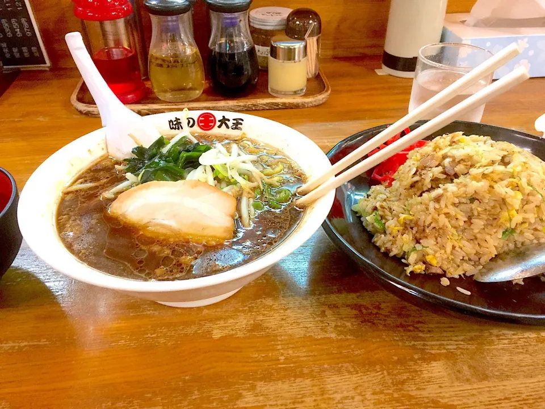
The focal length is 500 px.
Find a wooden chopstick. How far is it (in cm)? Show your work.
Pixel: (419, 133)
Edge pixels: (297, 204), (527, 71)
Span in the image = √((527 - 297)² + (204 - 71)²) = 266 px
Real span ≈ 14.9 cm
Depth = focal length · real span / span in the image = 500 · 14.9 / 266 = 28.0 cm
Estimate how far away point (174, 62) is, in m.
0.527
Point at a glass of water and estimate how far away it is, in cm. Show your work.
Pixel: (445, 74)
Edge pixels: (409, 103), (485, 49)
Span in the image = √((485 - 409)² + (103 - 49)²) = 93 px
Real span ≈ 9.3 cm
Depth = focal length · real span / span in the image = 500 · 9.3 / 93 = 50.0 cm
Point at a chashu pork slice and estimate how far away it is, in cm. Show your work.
Pixel: (178, 211)
Edge pixels: (111, 204), (234, 216)
Span in the image = √((234 - 111)² + (216 - 204)²) = 124 px
Real span ≈ 8.1 cm
Depth = focal length · real span / span in the image = 500 · 8.1 / 124 = 32.7 cm
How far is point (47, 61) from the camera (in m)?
0.648
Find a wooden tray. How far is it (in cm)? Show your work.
Pixel: (215, 101)
Edge pixels: (72, 104), (328, 95)
Span in the image = √((328 - 72)² + (104 - 95)²) = 256 px
Real span ≈ 28.5 cm
Depth = focal length · real span / span in the image = 500 · 28.5 / 256 = 55.7 cm
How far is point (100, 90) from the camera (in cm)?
41.4
